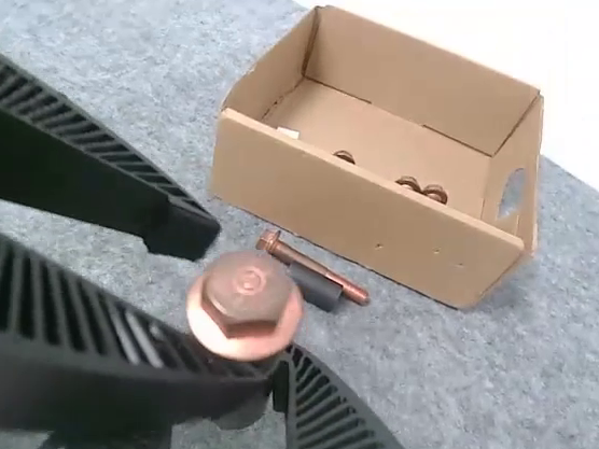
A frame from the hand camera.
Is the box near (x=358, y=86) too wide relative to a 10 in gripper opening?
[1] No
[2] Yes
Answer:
1
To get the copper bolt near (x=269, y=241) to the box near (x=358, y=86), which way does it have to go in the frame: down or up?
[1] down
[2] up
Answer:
2
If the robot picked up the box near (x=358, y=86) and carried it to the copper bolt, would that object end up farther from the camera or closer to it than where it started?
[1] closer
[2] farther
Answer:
1
